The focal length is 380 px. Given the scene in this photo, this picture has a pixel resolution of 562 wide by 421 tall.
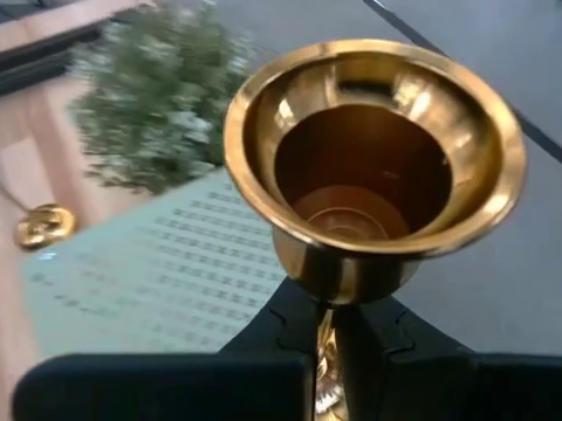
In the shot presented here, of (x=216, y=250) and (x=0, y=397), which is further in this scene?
(x=0, y=397)

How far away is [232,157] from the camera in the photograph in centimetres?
6.7

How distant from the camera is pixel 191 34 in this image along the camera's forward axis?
30.8 cm

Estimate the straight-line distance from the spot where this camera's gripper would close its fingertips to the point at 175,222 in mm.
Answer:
217

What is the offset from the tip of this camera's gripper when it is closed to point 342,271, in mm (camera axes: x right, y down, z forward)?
(-2, -8, -40)

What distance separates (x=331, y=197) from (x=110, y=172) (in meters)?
0.30

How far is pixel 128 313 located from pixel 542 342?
1.26 meters

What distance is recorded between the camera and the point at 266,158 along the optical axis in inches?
3.12

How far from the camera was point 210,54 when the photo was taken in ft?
1.04

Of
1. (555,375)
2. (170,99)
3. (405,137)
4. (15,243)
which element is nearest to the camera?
(555,375)

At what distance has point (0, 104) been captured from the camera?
1.812 ft

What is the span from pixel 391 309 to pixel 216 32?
31.1 centimetres

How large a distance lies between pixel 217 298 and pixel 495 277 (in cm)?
120.8

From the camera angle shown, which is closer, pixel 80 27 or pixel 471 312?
pixel 80 27

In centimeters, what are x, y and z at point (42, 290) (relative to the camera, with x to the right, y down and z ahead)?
(-17.2, 5.8, 27.5)

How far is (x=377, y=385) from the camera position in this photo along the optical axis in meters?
0.06

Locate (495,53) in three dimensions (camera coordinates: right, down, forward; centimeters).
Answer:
(101.1, -74.2, 176.0)

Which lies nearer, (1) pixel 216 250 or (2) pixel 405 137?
(2) pixel 405 137

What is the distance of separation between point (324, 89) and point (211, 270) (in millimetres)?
219

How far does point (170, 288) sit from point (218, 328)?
47 mm

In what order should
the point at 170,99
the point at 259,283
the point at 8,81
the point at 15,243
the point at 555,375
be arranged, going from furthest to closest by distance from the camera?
the point at 8,81
the point at 15,243
the point at 170,99
the point at 259,283
the point at 555,375

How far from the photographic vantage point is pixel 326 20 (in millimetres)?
1868

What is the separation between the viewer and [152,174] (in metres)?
0.34

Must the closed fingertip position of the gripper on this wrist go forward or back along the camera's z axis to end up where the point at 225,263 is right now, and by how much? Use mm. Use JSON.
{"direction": "forward", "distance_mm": 176}

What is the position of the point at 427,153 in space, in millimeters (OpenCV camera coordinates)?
(33, -13, 86)

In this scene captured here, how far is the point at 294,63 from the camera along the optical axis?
0.08 metres

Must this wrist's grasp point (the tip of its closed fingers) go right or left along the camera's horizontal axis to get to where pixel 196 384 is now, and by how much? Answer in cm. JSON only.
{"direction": "left", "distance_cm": 2.0}
